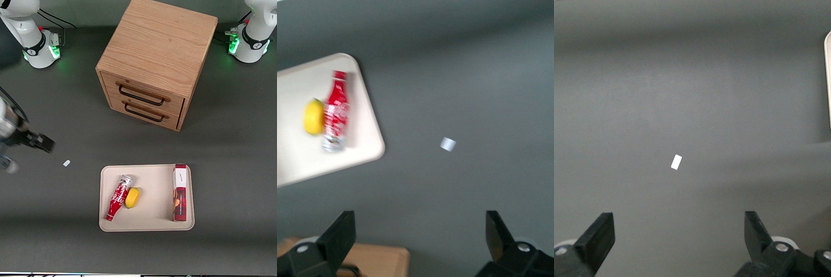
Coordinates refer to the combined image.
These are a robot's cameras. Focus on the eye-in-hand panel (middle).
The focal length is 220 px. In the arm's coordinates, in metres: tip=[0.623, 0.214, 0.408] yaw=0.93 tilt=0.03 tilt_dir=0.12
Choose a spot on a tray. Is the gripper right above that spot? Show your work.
Tray: at (365, 151)
Spot straight below the gripper: (425, 135)
Error right in the image: about -0.152 m
Error up in the image: about -0.039 m
Image right, in the arm's axes = (cos(yaw), sin(yaw)) = (cos(0.93), sin(0.93)) = (0.598, 0.802)
Image up, in the arm's axes = (-sin(yaw), cos(yaw)) = (-0.802, 0.598)
Move = error right * image right + error up * image up = -0.152 * (0.598, 0.802) + (-0.039) * (-0.802, 0.598) = (-0.060, -0.145) m
Target = tip + move = (0.623, 0.214) + (-0.060, -0.145) = (0.563, 0.069) m
Distance to move = sqrt((-0.060)^2 + (-0.145)^2) = 0.157 m
Lined up (within 0.02 m)? 0.157 >= 0.02, so no
